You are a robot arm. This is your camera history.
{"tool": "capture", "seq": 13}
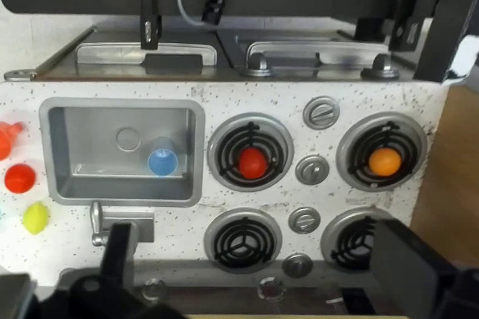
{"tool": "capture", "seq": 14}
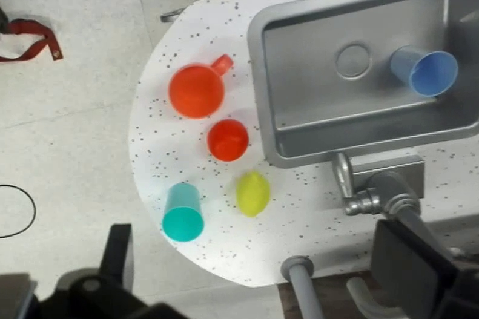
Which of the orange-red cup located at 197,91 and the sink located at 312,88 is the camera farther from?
the sink
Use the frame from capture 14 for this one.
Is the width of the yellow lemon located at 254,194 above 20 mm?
yes
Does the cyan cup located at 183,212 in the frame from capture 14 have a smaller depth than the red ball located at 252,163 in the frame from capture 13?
yes
